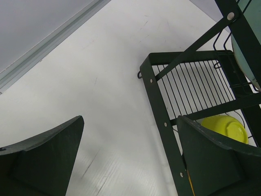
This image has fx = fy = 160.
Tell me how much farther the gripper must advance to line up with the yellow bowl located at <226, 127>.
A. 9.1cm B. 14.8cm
A
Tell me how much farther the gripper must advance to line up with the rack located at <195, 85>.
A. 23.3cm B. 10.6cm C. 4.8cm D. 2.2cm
A
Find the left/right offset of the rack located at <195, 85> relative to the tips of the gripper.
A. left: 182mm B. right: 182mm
B
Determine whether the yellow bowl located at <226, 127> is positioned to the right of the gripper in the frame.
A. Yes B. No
A
